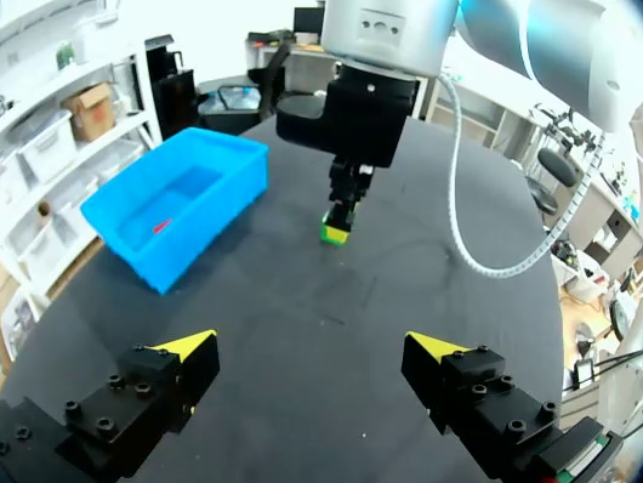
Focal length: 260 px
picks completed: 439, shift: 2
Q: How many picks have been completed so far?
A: 439 picks have been completed.
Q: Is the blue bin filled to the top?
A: No, it's nearly empty.
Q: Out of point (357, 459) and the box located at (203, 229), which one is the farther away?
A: the box located at (203, 229)
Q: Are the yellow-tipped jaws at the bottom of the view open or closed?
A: They're open.
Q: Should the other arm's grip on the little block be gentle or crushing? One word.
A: Gentle
